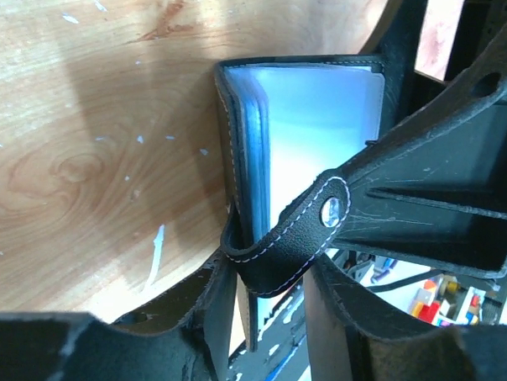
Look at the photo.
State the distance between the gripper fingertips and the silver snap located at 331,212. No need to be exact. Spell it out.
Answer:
four centimetres
